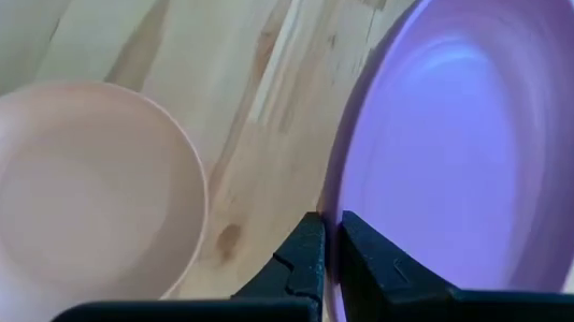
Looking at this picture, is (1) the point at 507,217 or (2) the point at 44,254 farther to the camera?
(2) the point at 44,254

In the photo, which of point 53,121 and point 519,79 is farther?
point 53,121

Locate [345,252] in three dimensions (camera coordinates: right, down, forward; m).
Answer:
(0.014, 0.023, 0.084)

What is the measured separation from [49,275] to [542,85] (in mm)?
370

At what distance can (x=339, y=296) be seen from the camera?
9.5 cm

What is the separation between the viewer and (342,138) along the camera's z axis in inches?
4.10

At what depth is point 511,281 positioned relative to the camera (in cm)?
18.2

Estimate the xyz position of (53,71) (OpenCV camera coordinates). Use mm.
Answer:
(-197, -75, 297)

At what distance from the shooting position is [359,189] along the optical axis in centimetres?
13.2

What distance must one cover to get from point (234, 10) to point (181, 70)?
0.076 metres

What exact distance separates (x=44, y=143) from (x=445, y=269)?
308mm

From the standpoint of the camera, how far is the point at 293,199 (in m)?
0.322

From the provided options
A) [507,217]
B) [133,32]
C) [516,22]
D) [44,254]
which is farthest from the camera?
[133,32]

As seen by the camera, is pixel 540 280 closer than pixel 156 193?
Yes

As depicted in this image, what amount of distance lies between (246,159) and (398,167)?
19.4cm

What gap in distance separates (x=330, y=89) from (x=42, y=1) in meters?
0.261

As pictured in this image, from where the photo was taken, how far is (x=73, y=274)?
0.943 feet

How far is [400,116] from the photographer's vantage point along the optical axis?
0.140m

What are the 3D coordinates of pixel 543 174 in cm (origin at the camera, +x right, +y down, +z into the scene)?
(14.5, 0.8, 19.1)

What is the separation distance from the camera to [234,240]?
0.311 metres

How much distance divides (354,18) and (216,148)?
0.612 ft

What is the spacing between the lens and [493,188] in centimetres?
17.4

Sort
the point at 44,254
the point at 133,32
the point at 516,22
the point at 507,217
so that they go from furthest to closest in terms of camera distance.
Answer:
the point at 133,32, the point at 44,254, the point at 507,217, the point at 516,22
